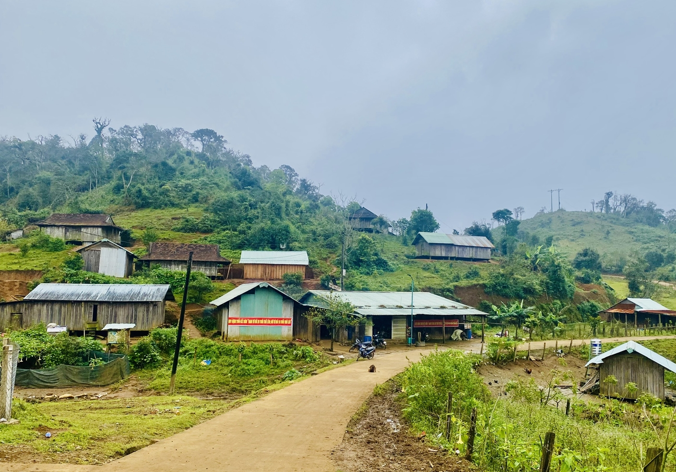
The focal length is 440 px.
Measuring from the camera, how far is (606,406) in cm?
1552

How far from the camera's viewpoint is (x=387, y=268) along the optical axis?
58.3 meters

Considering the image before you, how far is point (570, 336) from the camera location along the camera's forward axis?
37587 millimetres

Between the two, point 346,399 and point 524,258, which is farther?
point 524,258

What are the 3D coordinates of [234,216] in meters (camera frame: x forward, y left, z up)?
(63.06, 14.81, 2.74)

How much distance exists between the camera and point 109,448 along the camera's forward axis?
9.48 metres

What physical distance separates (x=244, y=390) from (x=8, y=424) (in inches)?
439

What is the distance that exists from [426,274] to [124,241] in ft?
127

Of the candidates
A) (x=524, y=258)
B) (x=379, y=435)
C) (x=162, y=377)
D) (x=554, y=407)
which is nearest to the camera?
(x=379, y=435)

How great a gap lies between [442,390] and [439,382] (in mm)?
276

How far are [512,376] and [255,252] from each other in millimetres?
33814

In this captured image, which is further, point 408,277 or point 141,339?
point 408,277

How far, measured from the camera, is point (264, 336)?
30.3m

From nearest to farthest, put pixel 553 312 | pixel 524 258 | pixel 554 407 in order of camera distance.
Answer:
pixel 554 407 < pixel 553 312 < pixel 524 258

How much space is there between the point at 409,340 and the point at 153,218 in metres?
46.5

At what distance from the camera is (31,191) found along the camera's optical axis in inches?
2813

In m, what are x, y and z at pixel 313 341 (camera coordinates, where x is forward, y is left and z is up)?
(31.33, 1.75, -7.51)

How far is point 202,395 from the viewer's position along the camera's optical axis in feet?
62.8

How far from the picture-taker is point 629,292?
5675 cm

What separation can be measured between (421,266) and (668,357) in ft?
109

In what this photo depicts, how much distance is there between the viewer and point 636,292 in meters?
55.4

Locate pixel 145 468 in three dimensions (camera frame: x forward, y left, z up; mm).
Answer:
(8439, 3705, -4479)

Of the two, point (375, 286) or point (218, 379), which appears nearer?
point (218, 379)
